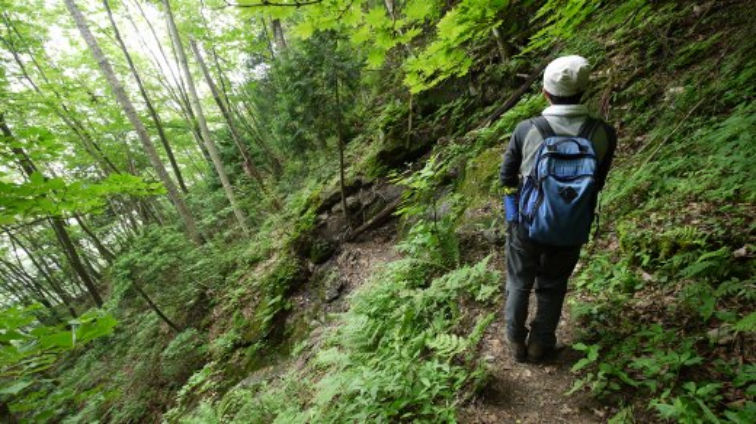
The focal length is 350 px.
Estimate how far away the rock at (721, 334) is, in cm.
240.0
